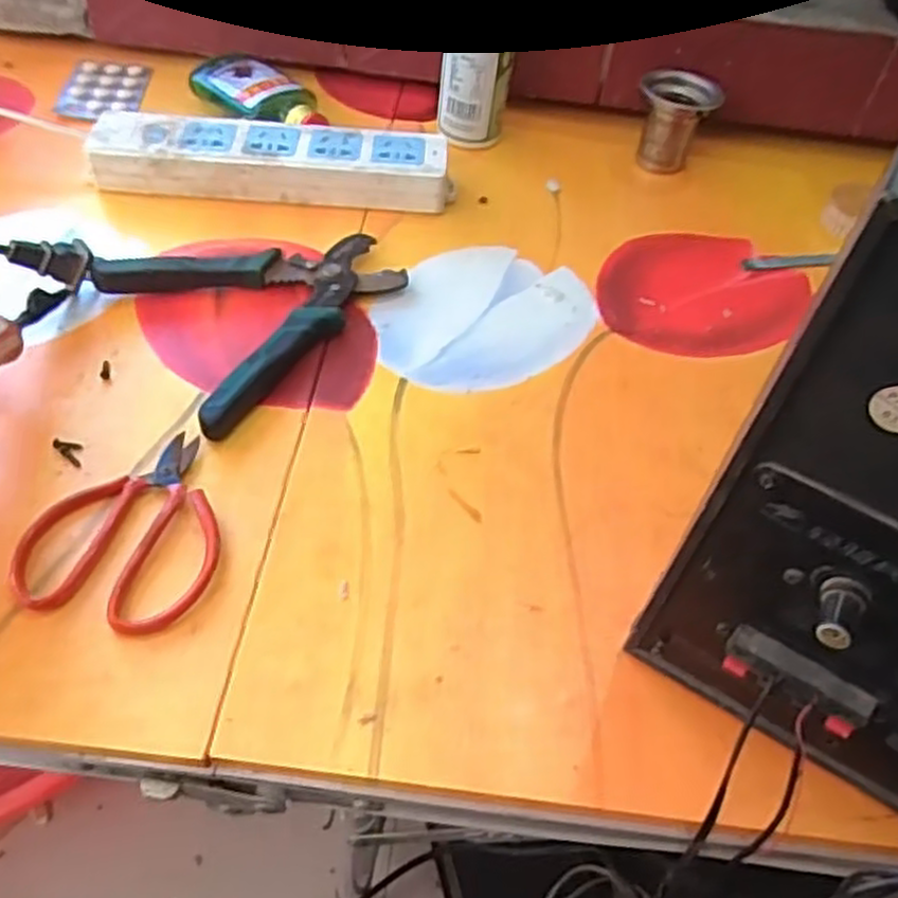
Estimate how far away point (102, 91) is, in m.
0.60
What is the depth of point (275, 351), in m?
0.45
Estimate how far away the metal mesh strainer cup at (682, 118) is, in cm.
59.0
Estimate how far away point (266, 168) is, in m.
0.51
